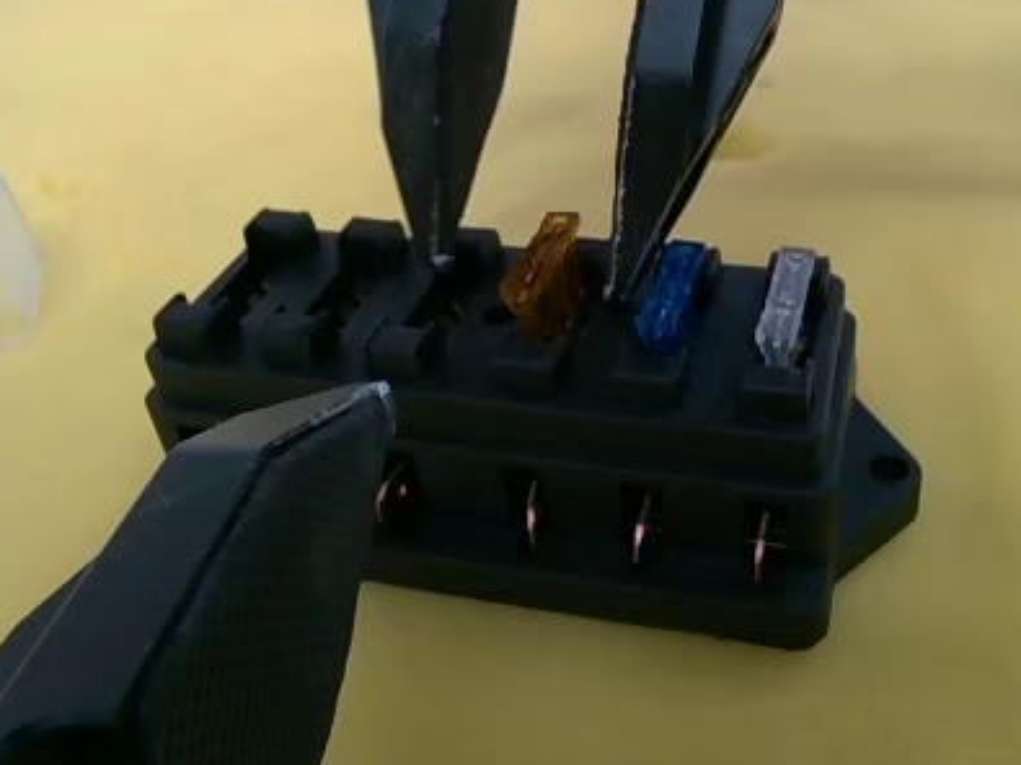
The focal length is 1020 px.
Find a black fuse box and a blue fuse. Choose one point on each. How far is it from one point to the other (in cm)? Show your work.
Black fuse box: pixel (696, 489), depth ≈ 12.2 cm
Blue fuse: pixel (668, 316), depth ≈ 12.6 cm
Gap across the image ≈ 2.1 cm
Depth gap = 12.6 − 12.2 = 0.4 cm
Straight-line distance = √(gap across the image² + depth gap²) = √(2.1² + 0.4²) = 2.1 cm
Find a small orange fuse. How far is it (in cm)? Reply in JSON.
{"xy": [541, 285], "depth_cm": 12.8}
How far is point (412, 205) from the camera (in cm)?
13.7
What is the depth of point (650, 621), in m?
0.130
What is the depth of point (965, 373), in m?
0.162
